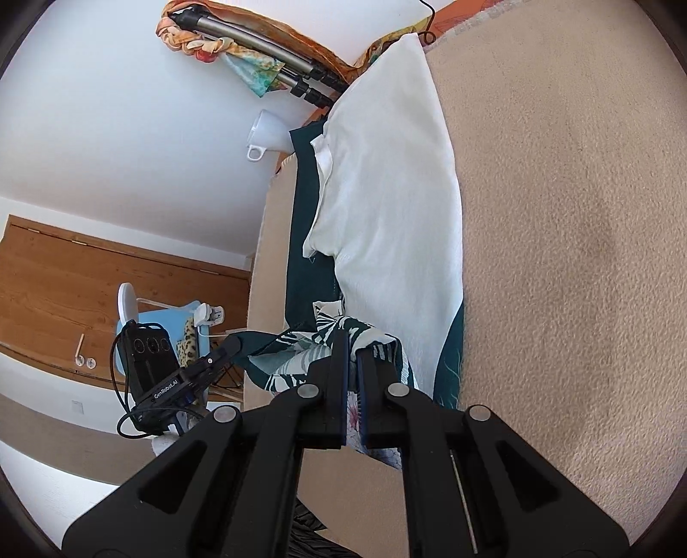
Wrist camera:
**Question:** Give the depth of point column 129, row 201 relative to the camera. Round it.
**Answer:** 34in.

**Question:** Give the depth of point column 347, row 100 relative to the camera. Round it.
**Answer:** 11in.

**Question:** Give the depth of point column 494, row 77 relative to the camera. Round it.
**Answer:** 5in.

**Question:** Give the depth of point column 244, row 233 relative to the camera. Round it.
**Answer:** 50in.

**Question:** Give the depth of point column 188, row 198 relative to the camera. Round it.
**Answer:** 34in.

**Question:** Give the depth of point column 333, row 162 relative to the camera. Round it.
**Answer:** 11in.

